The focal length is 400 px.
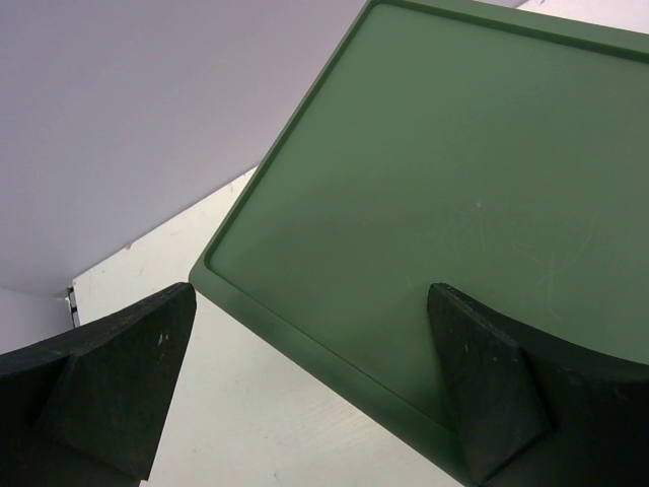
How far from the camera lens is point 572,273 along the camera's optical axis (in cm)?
14.1

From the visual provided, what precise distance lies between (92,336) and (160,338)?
0.029 metres

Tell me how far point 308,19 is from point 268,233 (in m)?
0.239

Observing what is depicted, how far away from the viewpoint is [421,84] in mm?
183

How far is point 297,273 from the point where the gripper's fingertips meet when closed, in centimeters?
2.5

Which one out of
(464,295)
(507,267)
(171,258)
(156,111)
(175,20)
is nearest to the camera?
(464,295)

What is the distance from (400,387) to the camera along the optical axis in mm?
147

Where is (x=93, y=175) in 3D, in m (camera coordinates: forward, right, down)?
(0.369, -0.220, -0.070)

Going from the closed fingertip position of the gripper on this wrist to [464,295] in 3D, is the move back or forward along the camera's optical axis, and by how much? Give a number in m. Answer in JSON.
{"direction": "back", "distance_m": 0.023}

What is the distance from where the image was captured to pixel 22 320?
443 millimetres

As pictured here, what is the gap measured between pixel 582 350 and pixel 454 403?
0.051 m

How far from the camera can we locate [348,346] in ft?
0.514

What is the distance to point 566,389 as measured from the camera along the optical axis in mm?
64

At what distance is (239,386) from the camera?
38.9cm

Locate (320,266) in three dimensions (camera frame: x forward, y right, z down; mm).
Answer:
(170, -3, 7)

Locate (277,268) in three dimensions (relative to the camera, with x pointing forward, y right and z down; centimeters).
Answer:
(17.6, -2.2, 0.9)

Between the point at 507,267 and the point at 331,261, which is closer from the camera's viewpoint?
the point at 507,267

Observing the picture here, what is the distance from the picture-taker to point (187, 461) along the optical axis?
0.383m

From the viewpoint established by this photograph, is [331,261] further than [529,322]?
Yes

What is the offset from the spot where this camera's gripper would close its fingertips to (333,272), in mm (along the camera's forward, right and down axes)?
(19, 8, -7)

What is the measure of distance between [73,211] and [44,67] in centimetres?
16.0

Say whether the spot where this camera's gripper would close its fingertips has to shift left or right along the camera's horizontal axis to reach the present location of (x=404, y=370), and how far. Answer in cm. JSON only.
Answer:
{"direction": "right", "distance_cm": 3.5}

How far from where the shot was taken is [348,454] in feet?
1.121

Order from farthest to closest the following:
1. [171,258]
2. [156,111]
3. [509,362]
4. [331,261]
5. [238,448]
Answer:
[171,258], [238,448], [156,111], [331,261], [509,362]

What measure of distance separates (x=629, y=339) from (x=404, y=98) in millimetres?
130

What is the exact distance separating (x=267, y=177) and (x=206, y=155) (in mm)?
247
